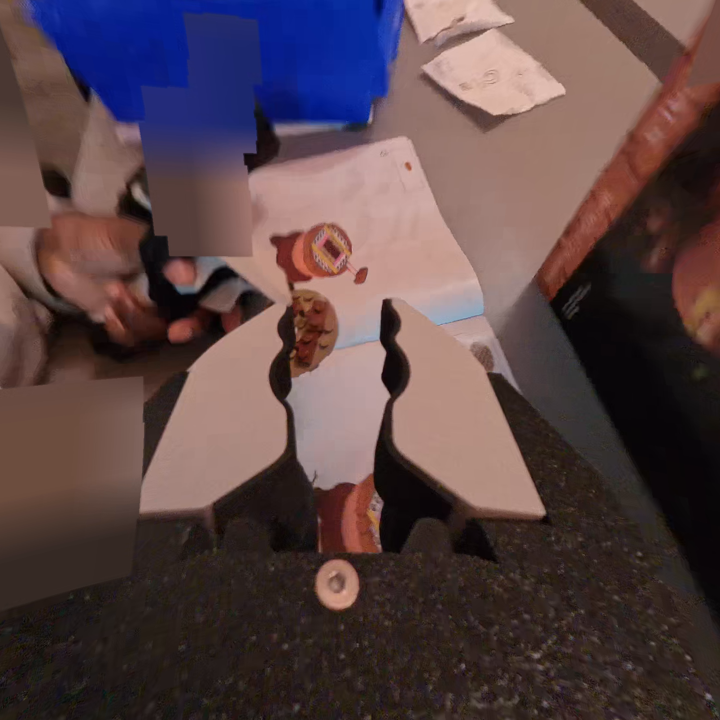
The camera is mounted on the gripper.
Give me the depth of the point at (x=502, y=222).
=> About 28.1 centimetres
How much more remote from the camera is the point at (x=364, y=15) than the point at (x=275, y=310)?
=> About 12.5 centimetres
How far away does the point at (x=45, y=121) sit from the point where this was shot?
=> About 147.8 centimetres
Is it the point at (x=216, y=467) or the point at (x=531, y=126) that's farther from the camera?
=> The point at (x=531, y=126)
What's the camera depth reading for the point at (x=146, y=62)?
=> About 28.2 centimetres
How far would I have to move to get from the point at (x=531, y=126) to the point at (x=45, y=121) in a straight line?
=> About 214.3 centimetres
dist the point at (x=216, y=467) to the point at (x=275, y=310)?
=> About 5.9 centimetres
